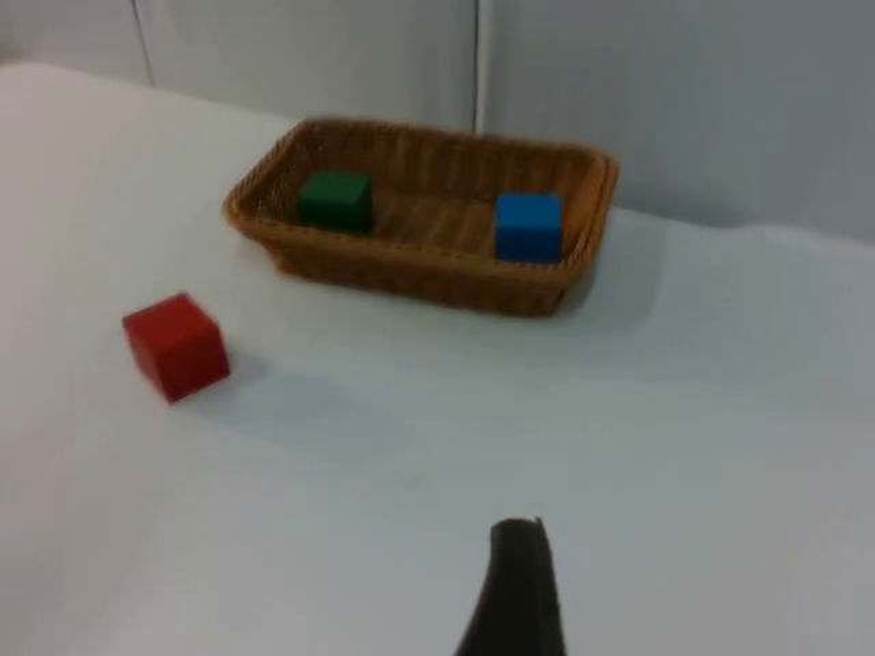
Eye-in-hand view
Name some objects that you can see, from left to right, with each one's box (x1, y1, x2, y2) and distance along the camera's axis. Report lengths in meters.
- red cube: [123, 292, 230, 403], 0.554 m
- brown wicker basket: [224, 119, 618, 316], 0.761 m
- green cube: [297, 171, 373, 234], 0.664 m
- blue cube: [495, 194, 562, 264], 0.629 m

